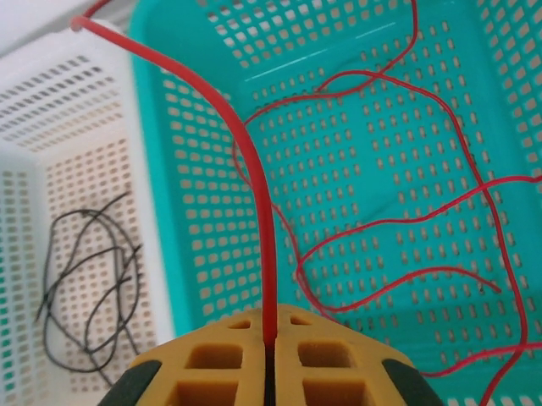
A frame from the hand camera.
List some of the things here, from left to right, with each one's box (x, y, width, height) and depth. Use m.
white plastic basket: [0, 30, 172, 376]; 0.304 m
black wire: [36, 193, 105, 193]; 0.339 m
teal plastic basket: [130, 0, 412, 405]; 0.264 m

